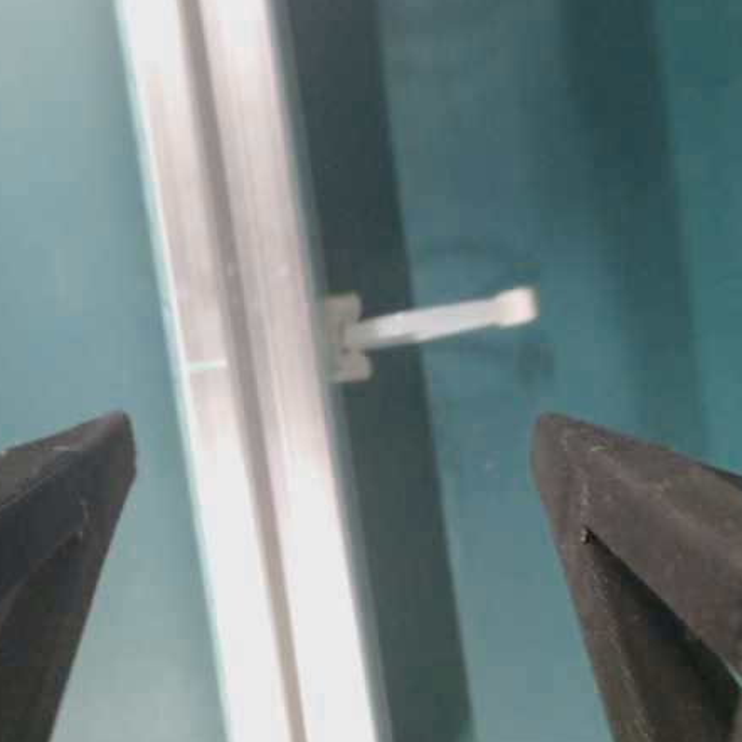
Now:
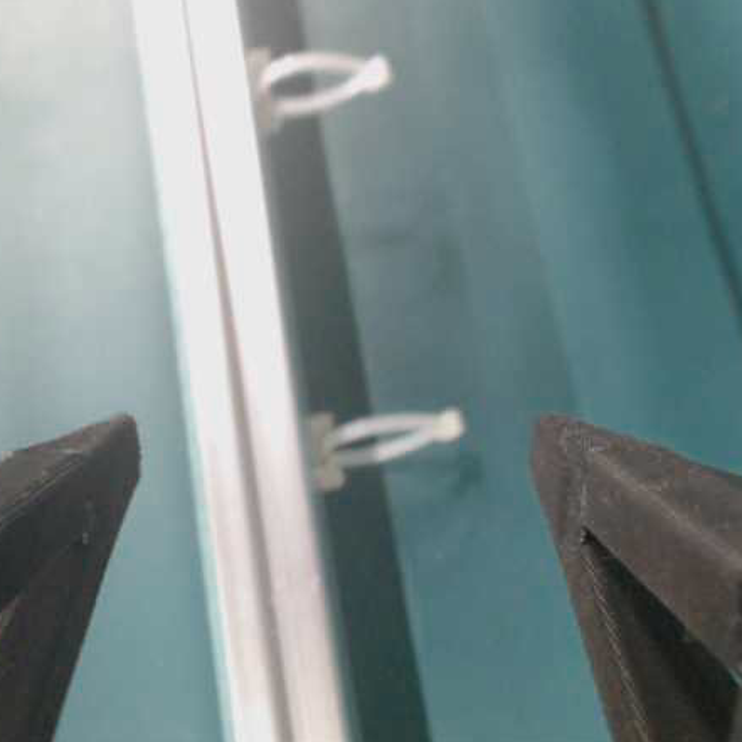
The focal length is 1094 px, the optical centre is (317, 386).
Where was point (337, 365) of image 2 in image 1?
[365, 206]
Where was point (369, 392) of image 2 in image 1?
[407, 245]
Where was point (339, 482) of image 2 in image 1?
[364, 373]
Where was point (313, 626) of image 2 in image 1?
[338, 600]
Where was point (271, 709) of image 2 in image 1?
[285, 699]
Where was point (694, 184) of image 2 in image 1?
out of view
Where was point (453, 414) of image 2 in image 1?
[519, 284]
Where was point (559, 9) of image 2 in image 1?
out of view
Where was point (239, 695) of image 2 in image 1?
[244, 678]
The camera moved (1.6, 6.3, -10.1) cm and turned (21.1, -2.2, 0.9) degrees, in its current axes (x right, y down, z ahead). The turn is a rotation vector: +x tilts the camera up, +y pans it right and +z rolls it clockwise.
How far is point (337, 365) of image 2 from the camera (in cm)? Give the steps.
In image 1: (365, 206)
Lens distortion: small
Without the rotation = (365, 206) rotated by (-21.1, 2.2, -0.9) degrees = (409, 613)
Shift in y = 613 - 365 = 248 px
Pixels from centre = 613 - 386 = 227 px
Depth = (focal length * move down - pixels from centre * move ahead) / shift = (1094 * 6.3 - 227 * (-10.1)) / 248 = (6892.2 - (-2292.7)) / 248 = 9184.9 / 248 = 37.0 cm
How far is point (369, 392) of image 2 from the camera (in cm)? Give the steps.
In image 1: (407, 245)
Lens distortion: small
Without the rotation = (407, 245) rotated by (-21.1, 2.2, -0.9) degrees = (453, 652)
Shift in y = 652 - 392 = 260 px
Pixels from centre = 652 - 386 = 266 px
Depth = (focal length * move down - pixels from centre * move ahead) / shift = (1094 * 6.3 - 266 * (-10.1)) / 260 = (6892.2 - (-2686.6)) / 260 = 9578.8 / 260 = 36.8 cm
